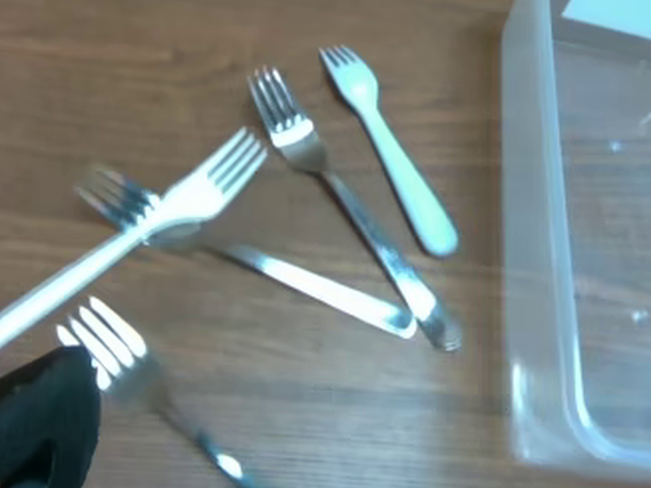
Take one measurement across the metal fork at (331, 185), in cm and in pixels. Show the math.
True size ≈ 20.0 cm
Edge pixels: (253, 76), (449, 350)
Size in pixels = √((449 - 253)² + (350 - 76)²) = 337 px
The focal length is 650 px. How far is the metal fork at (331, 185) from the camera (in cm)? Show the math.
Distance = focal length · true size / size in pixels = 650 · 20.0 / 337 = 38.6 cm
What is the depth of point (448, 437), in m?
0.314
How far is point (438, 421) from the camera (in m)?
0.317
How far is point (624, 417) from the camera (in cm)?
34.1
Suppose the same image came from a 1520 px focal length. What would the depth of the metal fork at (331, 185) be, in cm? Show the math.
Distance = focal length · true size / size in pixels = 1520 · 20.0 / 337 = 90.2 cm
